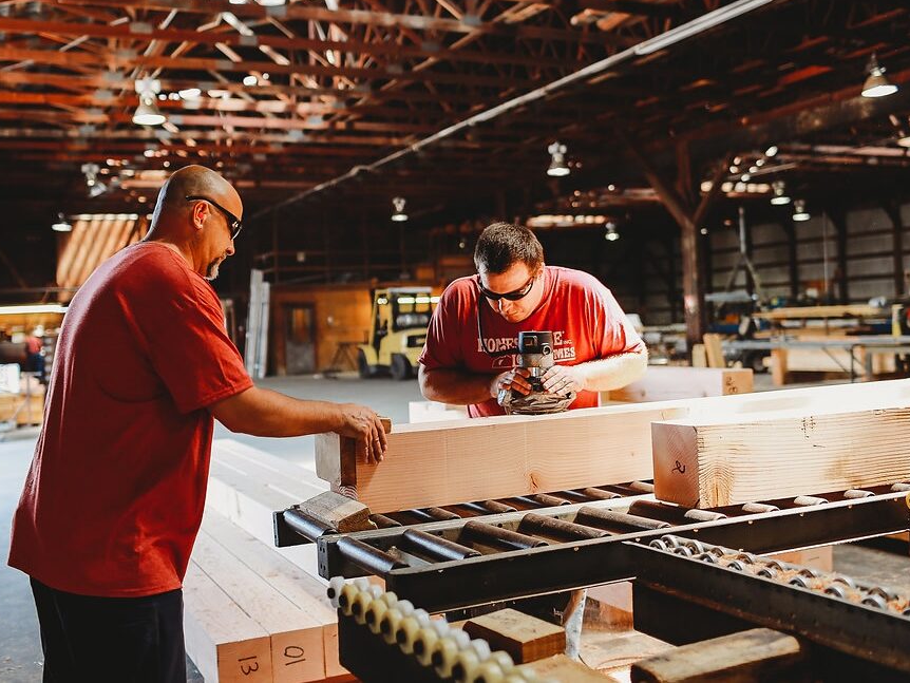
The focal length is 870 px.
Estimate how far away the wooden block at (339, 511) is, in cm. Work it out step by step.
Endpoints: (313, 497), (369, 527)
True size: about 15.6 cm
Size in the image = sqrt((369 - 313)^2 + (527 - 497)^2) = 64 px
Depth = focal length * true size / size in the image = 870 * 15.6 / 64 = 212.1 cm
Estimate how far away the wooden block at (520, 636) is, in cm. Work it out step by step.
Endpoints: (469, 620), (564, 654)
True size: about 17.3 cm
Size in the image = sqrt((564 - 469)^2 + (654 - 620)^2) = 101 px
Depth = focal length * true size / size in the image = 870 * 17.3 / 101 = 149.0 cm
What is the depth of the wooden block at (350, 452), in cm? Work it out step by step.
Endpoints: (319, 435), (387, 435)
True size: about 18.0 cm
Size in the image = 387 - 319 = 68 px
Depth = focal length * true size / size in the image = 870 * 18.0 / 68 = 230.3 cm
